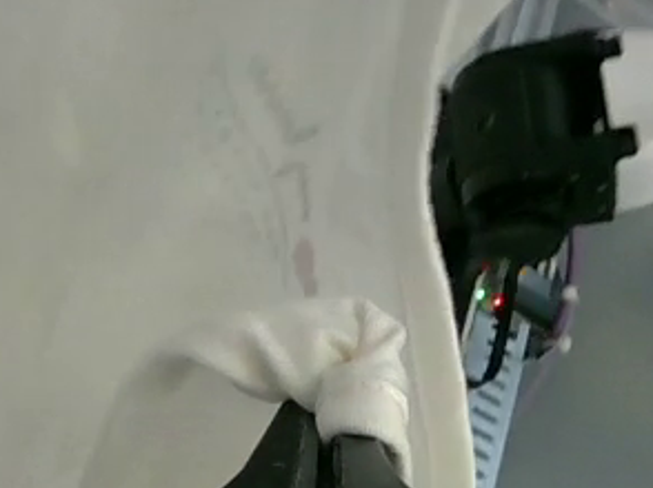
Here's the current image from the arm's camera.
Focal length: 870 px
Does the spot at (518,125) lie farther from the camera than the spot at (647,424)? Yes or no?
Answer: no
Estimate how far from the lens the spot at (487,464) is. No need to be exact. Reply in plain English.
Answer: It's about 47 centimetres away.
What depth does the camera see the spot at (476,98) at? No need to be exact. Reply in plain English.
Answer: I'd estimate 40 centimetres.
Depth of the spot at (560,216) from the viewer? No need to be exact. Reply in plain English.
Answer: Close to 38 centimetres.
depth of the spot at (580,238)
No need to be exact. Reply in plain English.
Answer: Depth: 56 centimetres.
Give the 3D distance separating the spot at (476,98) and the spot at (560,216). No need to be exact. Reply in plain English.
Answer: 7 centimetres
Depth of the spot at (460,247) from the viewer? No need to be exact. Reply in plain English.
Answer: Close to 43 centimetres.
